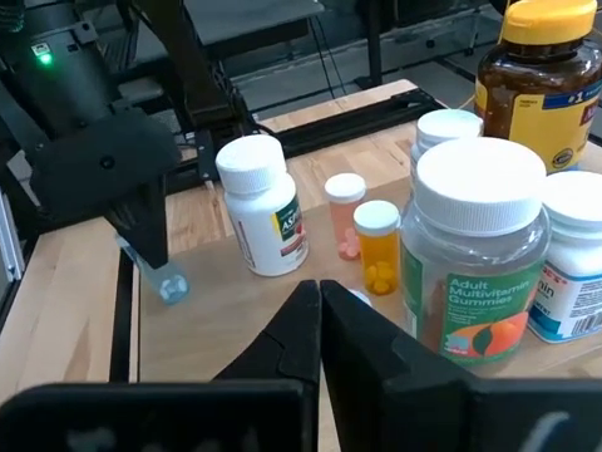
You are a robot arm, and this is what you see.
the depth move for the white cap at column 479, row 173 to reach the white lid at column 345, row 186, relative to the camera, is farther
Horizontal move in the image needed to bring the white bottle at column 258, row 183 to the white cap at column 479, row 173: right.
Which way the white lid at column 345, row 186 moves to reach the white cap at column 479, row 173, left or right in the image: right.
